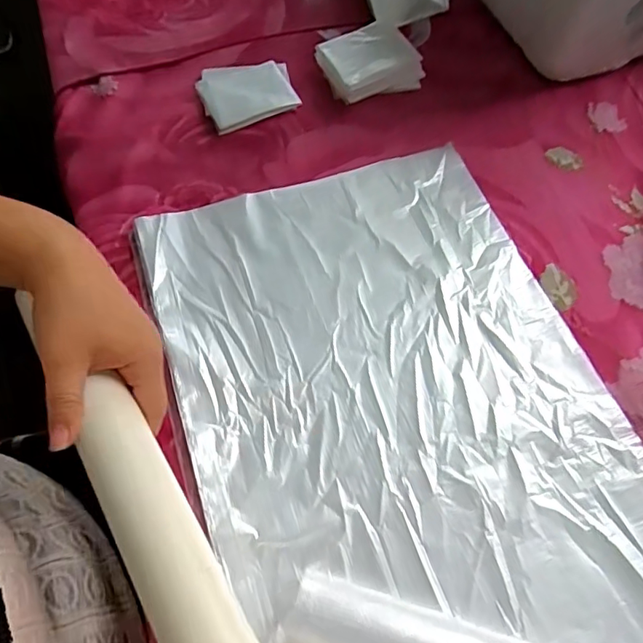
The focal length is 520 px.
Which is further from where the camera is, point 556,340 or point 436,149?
point 436,149

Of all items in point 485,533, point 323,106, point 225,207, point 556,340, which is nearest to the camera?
point 485,533

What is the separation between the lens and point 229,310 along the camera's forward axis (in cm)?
39.9

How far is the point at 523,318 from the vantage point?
0.40 m

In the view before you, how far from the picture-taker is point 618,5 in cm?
45.5

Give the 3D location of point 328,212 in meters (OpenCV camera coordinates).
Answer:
(0.006, -0.091, 0.432)

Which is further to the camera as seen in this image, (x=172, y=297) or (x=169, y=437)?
(x=172, y=297)

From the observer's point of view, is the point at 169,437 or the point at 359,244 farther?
the point at 359,244

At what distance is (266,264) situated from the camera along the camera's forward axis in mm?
416

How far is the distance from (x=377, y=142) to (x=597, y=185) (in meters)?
0.20

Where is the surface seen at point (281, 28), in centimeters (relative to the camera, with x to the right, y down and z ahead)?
(-4.1, -30.6, 54.3)

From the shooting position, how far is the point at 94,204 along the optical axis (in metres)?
0.45

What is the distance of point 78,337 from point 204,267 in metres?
0.15

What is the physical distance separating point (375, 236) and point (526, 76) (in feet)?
0.85

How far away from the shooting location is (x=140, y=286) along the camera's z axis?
1.367 ft

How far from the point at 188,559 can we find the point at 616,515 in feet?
0.89

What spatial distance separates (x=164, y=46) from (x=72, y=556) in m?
0.47

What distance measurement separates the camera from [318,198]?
1.448 ft

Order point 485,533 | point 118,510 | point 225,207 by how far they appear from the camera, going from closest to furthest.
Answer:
point 118,510 < point 485,533 < point 225,207

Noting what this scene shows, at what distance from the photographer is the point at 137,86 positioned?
1.652 ft

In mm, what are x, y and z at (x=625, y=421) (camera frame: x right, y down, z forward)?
(215, 71, 367)

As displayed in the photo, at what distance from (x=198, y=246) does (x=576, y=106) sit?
0.39 m

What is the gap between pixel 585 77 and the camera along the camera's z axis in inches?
20.56
